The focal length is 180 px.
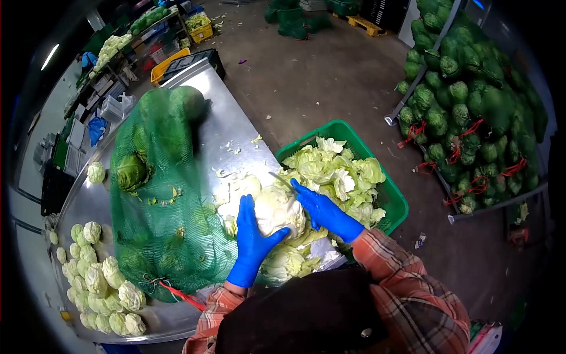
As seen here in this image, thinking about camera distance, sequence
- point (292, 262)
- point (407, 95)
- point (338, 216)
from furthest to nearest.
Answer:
point (407, 95) > point (292, 262) > point (338, 216)

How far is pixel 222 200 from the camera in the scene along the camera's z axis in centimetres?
53.6

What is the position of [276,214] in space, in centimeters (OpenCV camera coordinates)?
(-2.2, 7.9, 38.2)

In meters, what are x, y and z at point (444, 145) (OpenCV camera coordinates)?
(1.170, -0.238, 0.947)

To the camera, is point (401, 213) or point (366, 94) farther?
point (366, 94)

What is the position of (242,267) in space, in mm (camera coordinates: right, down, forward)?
(-89, 181, 328)

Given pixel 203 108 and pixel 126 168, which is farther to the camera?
pixel 203 108

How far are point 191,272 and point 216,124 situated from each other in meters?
0.52

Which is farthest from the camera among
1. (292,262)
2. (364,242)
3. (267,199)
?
(292,262)

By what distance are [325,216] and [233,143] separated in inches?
16.00

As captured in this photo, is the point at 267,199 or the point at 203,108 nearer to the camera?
the point at 267,199

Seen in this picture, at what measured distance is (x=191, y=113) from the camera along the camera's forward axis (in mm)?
560

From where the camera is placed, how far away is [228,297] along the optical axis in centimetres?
28.1

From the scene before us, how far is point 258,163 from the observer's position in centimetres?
56.6

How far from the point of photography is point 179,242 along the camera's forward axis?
1.672ft

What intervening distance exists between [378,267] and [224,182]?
0.49m

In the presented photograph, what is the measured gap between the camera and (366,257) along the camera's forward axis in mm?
322

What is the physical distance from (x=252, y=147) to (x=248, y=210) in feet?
0.87

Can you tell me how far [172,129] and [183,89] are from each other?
0.16m

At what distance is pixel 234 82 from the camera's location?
1.72 meters

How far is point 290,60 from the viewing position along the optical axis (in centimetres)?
178.8

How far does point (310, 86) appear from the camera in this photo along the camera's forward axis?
5.302 ft

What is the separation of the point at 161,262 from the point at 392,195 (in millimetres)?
904
